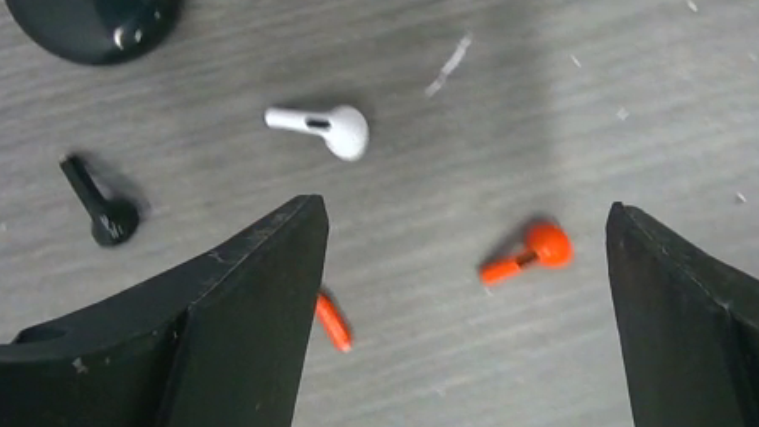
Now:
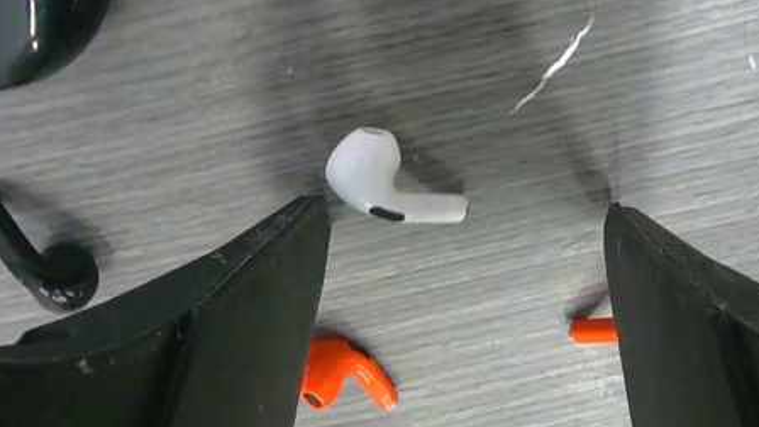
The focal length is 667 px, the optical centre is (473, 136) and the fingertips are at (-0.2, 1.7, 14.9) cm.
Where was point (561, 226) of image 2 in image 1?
[465, 186]
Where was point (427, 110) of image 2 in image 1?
[369, 96]
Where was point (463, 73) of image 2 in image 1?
[391, 70]
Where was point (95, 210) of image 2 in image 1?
[144, 174]
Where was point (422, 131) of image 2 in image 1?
[366, 111]
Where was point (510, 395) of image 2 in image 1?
[440, 346]
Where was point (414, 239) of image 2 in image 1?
[362, 197]
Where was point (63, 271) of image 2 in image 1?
[118, 212]
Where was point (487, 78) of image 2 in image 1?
[406, 74]
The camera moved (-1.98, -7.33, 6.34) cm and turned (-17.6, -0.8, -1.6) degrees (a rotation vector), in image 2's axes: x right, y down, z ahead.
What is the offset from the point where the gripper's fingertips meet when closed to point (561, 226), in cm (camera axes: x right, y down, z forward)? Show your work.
Same point in image 1: (465, 186)
Lens distortion: small
With the camera's turn undone = (465, 186) rotated by (17.6, 0.8, 1.6) degrees = (476, -22)
Parallax in y = -22 − 226 = -248 px
Pixels from centre = -22 − 136 = -158 px
Depth = (focal length × move down − pixels from centre × move ahead) ÷ parallax = (667 × (-7.33) − (-158) × 6.34) ÷ (-248) = (-4889.11 − (-1001.72)) ÷ (-248) = -3887.39 ÷ (-248) = 15.7 cm
Right of the camera = (x − centre x) × depth ÷ focal length = (561 − 473) × 15.7 ÷ 667 = 2.1 cm
Down from the camera = (y − centre y) × depth ÷ focal length = (226 − 136) × 15.7 ÷ 667 = 2.1 cm
Offset = (right, down, depth) − fingertips = (2.1, 2.1, 15.7) − (-0.2, 1.7, 14.9) = (2.3, 0.4, 0.8) cm
Would the fingertips close on that exact spot? maybe
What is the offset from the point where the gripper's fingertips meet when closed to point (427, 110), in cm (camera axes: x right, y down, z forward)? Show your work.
Same point in image 1: (369, 96)
Lens distortion: small
With the camera's turn undone = (369, 96) rotated by (17.6, 0.8, 1.6) degrees = (376, -123)
Parallax in y = -123 − 110 = -233 px
Pixels from centre = -123 − 136 = -259 px
Depth = (focal length × move down − pixels from centre × move ahead) ÷ parallax = (667 × (-7.33) − (-259) × 6.34) ÷ (-233) = (-4889.11 − (-1642.06)) ÷ (-233) = -3247.05 ÷ (-233) = 13.9 cm
Right of the camera = (x − centre x) × depth ÷ focal length = (427 − 473) × 13.9 ÷ 667 = -1.0 cm
Down from the camera = (y − centre y) × depth ÷ focal length = (110 − 136) × 13.9 ÷ 667 = -0.5 cm
Offset = (right, down, depth) − fingertips = (-1.0, -0.5, 13.9) − (-0.2, 1.7, 14.9) = (-0.8, -2.2, -1.0) cm
Would the fingertips close on that exact spot? no
